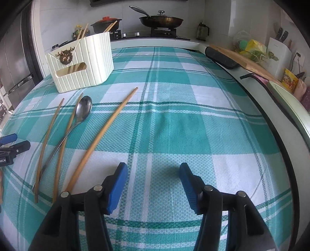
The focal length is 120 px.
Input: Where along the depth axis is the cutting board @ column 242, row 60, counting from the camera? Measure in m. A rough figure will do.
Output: about 0.22 metres
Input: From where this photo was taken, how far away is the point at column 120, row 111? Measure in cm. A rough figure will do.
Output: about 18 centimetres
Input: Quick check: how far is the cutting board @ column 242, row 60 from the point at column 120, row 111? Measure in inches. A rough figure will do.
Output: about 14 inches
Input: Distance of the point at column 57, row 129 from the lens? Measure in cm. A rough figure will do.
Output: about 16 centimetres
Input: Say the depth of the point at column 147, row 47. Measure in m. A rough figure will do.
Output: about 0.51 metres
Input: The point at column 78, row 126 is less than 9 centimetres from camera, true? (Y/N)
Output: N
